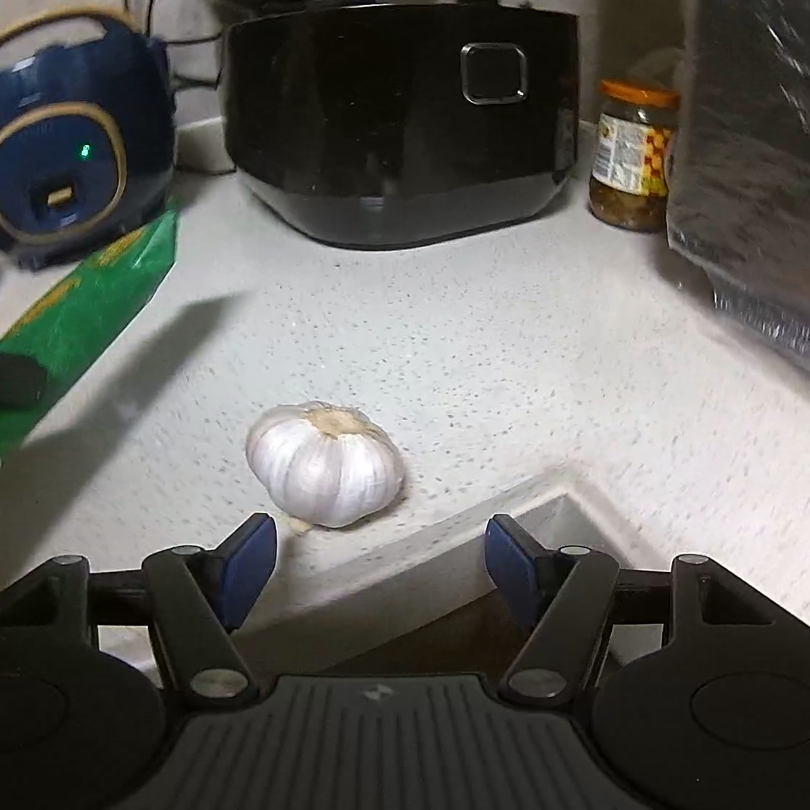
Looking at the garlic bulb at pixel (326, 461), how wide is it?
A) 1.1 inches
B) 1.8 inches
B) 1.8 inches
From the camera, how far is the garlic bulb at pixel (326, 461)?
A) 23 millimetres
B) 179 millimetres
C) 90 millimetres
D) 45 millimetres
B) 179 millimetres
